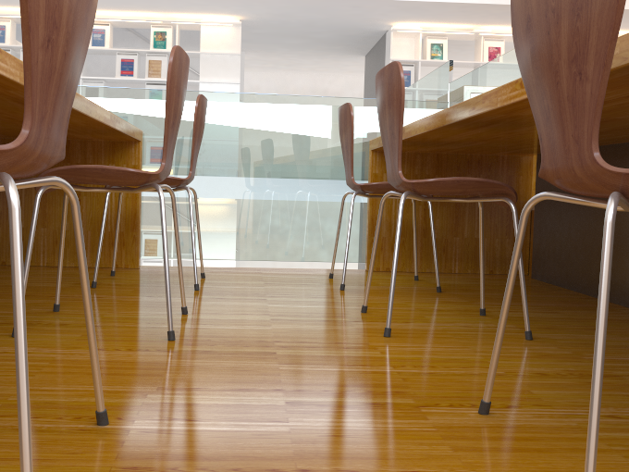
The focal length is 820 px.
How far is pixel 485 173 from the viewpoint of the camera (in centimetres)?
383

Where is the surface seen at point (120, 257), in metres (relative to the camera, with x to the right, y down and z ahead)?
(-0.85, 0.10, 3.56)

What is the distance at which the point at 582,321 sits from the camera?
2.44 m

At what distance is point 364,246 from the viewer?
386 cm

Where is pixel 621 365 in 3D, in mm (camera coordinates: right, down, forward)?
(665, 280, 1809)

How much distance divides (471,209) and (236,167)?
1104 mm

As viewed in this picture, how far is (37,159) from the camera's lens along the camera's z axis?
3.16 feet

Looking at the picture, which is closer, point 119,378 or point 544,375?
point 119,378

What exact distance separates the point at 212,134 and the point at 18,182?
271cm

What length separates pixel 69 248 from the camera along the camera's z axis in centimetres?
354

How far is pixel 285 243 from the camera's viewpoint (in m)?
3.80

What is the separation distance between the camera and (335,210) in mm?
3829

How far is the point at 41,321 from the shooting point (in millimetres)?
2102

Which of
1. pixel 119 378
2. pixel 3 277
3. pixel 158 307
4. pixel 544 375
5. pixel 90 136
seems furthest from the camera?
pixel 90 136

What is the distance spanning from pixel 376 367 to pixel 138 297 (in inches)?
46.4

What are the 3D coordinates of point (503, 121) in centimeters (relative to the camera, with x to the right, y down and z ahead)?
(50, -30, 220)

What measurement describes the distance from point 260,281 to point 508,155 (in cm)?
138

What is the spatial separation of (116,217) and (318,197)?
36.6 inches

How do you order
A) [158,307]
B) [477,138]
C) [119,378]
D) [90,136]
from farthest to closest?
1. [90,136]
2. [477,138]
3. [158,307]
4. [119,378]

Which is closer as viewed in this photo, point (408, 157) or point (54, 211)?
point (54, 211)

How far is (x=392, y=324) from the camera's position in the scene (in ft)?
7.43

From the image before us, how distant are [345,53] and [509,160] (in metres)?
8.08

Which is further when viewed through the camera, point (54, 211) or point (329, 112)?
point (329, 112)
